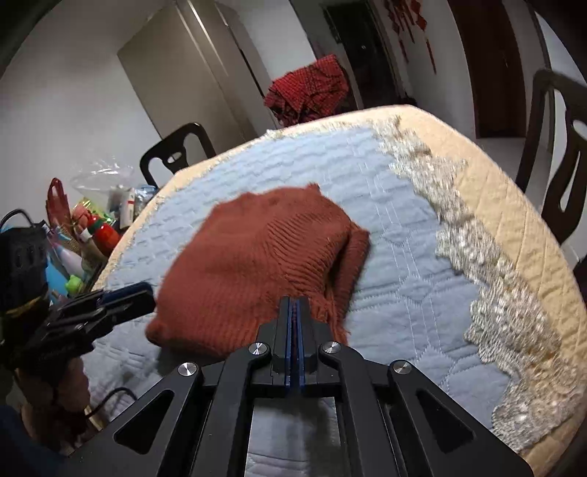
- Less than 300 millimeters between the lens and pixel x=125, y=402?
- yes
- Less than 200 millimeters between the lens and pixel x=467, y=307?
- yes
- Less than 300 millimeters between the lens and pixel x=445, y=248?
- yes
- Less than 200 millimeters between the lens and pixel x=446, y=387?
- yes
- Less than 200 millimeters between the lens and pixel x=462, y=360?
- yes
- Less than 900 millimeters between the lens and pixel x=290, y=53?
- no
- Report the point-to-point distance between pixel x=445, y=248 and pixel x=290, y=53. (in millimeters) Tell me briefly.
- The real-world distance between pixel x=445, y=248 and pixel x=290, y=53 is approximately 1947 millimeters.
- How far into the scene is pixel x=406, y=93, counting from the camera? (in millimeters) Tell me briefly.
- Pixel x=406, y=93 appears at a camera distance of 2299 millimeters.
